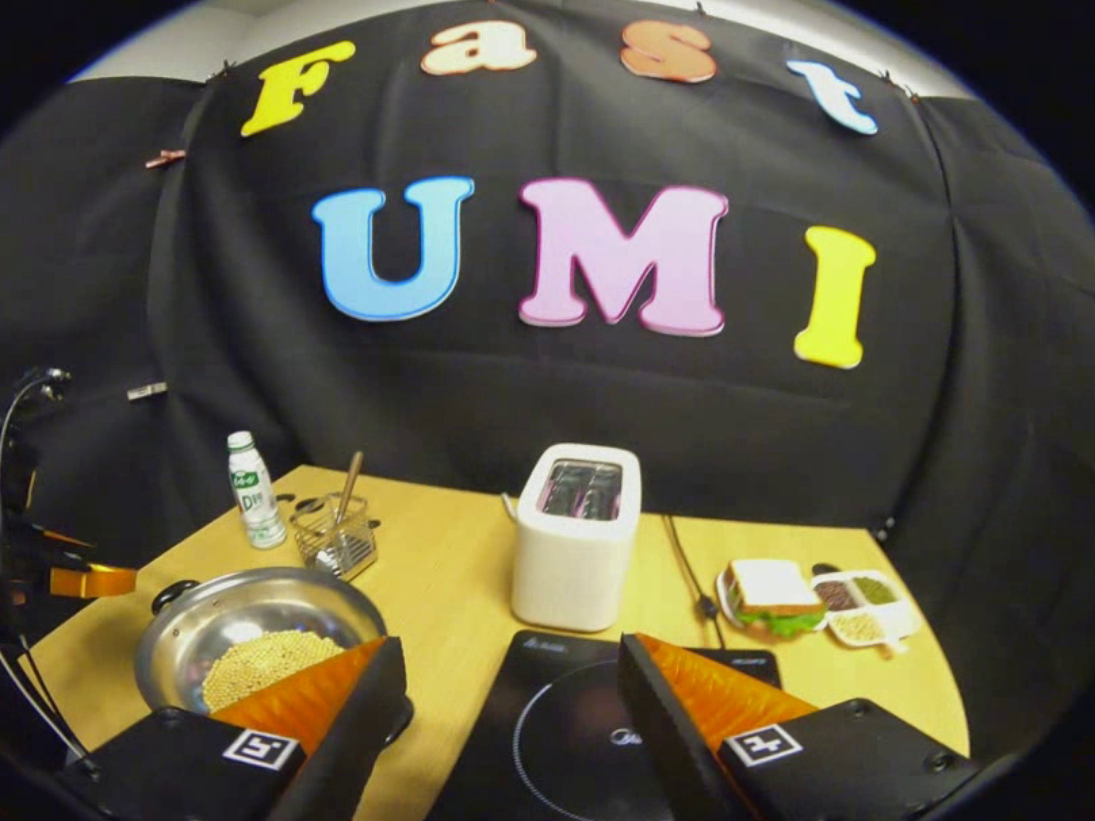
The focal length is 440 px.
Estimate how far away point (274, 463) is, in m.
0.913
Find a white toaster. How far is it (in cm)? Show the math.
Location: (578, 510)
Endpoints: (517, 529), (633, 544)
Span in pixels = sqrt((633 - 517)^2 + (544 - 529)^2) = 117 px
Actual span: about 11.7 cm
Depth = focal length * actual span / span in pixels = 440 * 11.7 / 117 = 44.0 cm
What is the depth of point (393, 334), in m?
0.808
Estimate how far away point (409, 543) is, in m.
0.666
